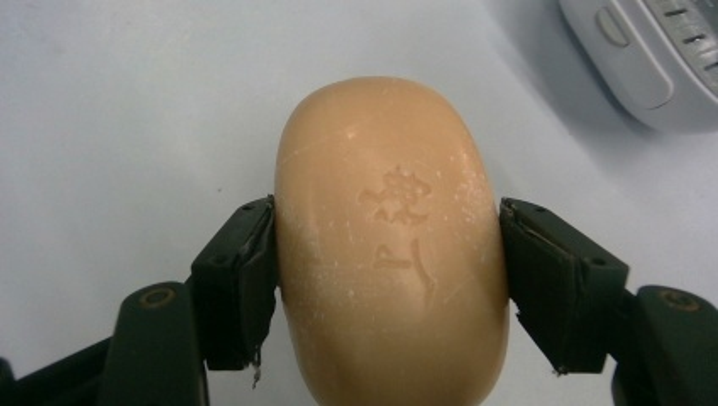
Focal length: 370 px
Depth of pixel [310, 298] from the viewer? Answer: 7.9 centimeters
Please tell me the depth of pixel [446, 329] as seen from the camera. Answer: 7.5 centimeters
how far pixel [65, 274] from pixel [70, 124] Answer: 7.0 centimeters
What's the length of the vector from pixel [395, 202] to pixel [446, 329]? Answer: 2.8 centimeters
